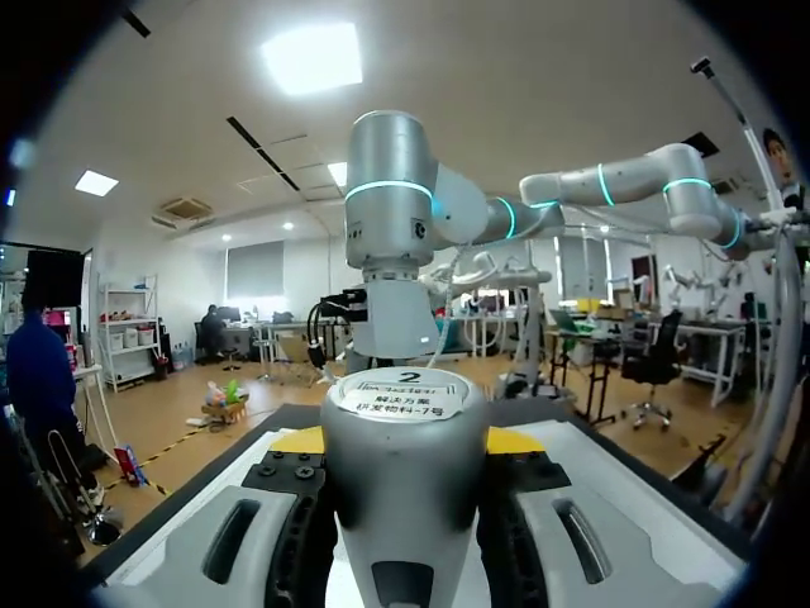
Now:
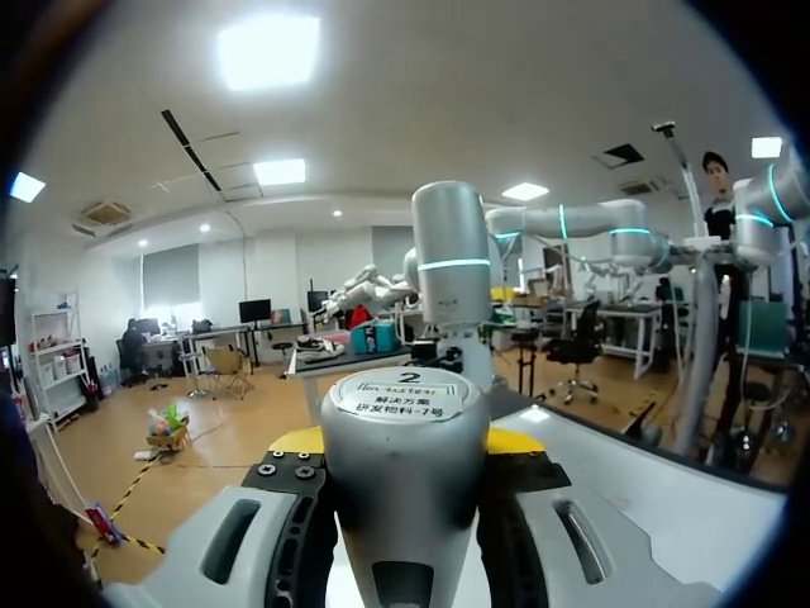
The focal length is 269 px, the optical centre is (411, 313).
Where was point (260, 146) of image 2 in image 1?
[329, 147]
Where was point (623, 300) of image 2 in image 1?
[707, 315]
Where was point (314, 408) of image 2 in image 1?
hidden
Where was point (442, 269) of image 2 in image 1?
[350, 197]
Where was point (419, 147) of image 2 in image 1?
[492, 145]
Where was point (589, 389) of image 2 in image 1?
[662, 415]
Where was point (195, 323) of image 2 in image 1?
[276, 314]
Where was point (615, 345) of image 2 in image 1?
[697, 367]
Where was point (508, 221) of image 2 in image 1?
[541, 187]
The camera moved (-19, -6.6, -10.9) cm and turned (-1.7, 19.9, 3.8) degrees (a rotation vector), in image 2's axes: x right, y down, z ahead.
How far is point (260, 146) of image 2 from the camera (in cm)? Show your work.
Match in image 1: (329, 147)
Lens distortion: too large to triangulate
Depth ≈ 189.4 cm
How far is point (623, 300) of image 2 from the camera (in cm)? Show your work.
Match in image 1: (707, 315)
Lens distortion: too large to triangulate
Depth ≈ 258.0 cm
